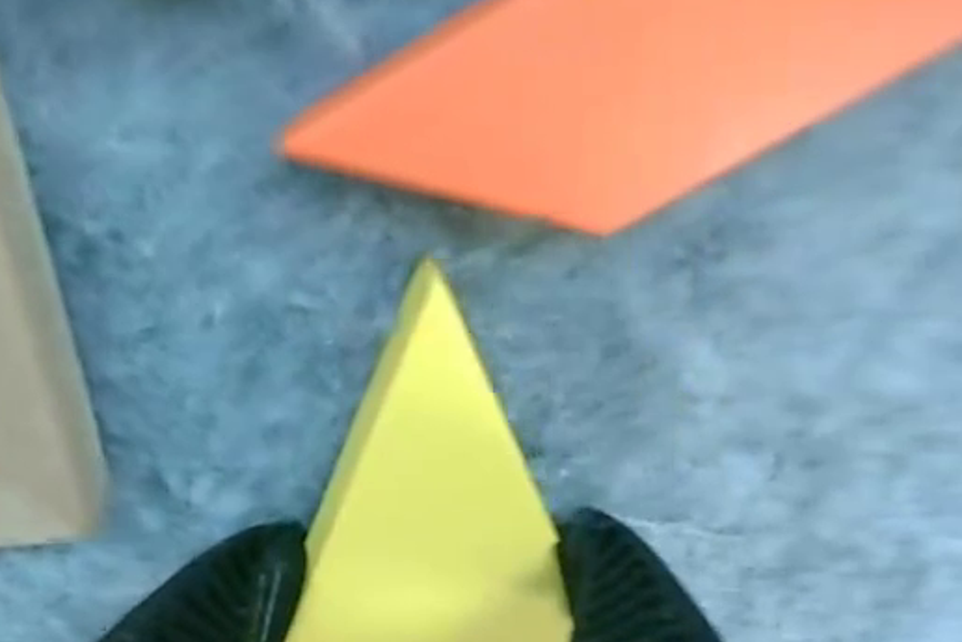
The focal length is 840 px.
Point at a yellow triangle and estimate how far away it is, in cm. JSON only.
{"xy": [430, 628], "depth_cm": 11.4}
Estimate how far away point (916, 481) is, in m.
0.12
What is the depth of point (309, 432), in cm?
10.5
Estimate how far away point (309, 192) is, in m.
0.09
